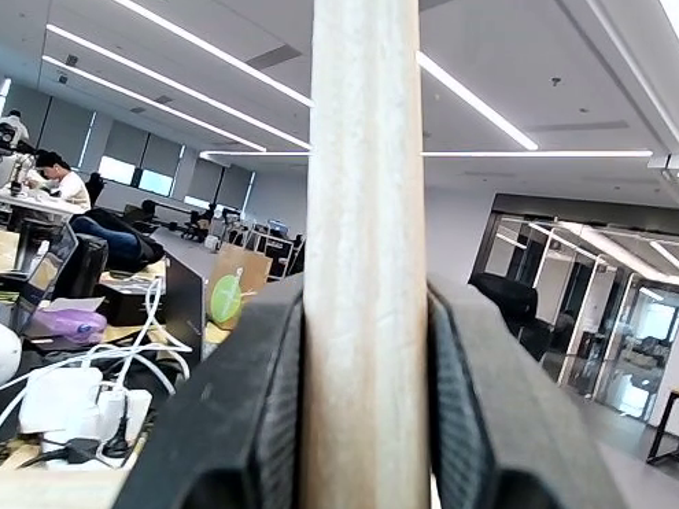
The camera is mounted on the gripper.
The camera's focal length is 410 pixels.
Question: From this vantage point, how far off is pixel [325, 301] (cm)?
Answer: Roughly 7.3 cm from the viewpoint.

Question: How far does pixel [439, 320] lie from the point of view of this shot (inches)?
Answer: Around 2.8 in.

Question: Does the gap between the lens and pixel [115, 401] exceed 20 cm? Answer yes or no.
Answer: Yes

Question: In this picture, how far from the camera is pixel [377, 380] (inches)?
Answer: It's about 2.7 in away.

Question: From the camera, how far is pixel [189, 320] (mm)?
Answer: Pixel [189, 320] sits about 835 mm away.

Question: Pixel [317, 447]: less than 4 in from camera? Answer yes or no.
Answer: Yes

